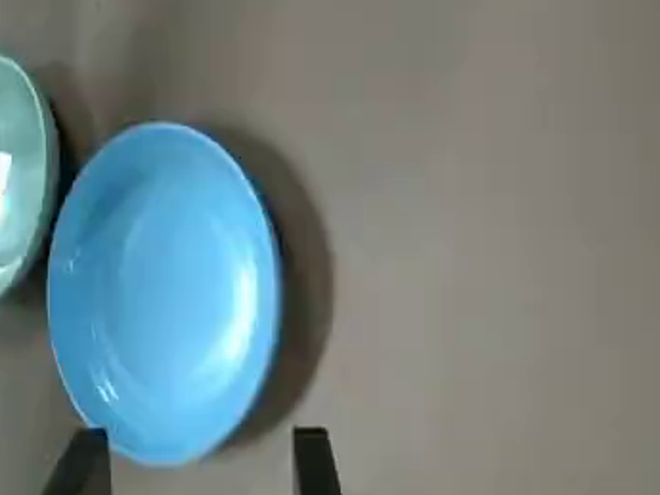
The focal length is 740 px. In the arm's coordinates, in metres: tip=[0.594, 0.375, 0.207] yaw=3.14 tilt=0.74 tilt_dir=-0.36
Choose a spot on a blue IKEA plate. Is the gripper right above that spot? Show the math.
Blue IKEA plate: at (167, 285)
Going straight down, the gripper lands at: (543, 370)
Gap right in the picture ≈ -0.225 m
Gap up in the picture ≈ 0.039 m
Picture right, in the arm's axes = (cos(yaw), sin(yaw)) = (cos(3.14), sin(3.14)) = (-1.000, 0.002)
Picture up, in the arm's axes = (-sin(yaw), cos(yaw)) = (-0.002, -1.000)
Move = gap right × picture right + gap up × picture up = -0.225 × (-1.000, 0.002) + 0.039 × (-0.002, -1.000) = (0.225, -0.039) m
Goal = tip + move = (0.594, 0.375) + (0.225, -0.039) = (0.819, 0.336) m
Distance to move = √(0.225² + (-0.039)²) = 0.228 m
Lined up (within 0.02 m)? 0.228 ≥ 0.02, so no
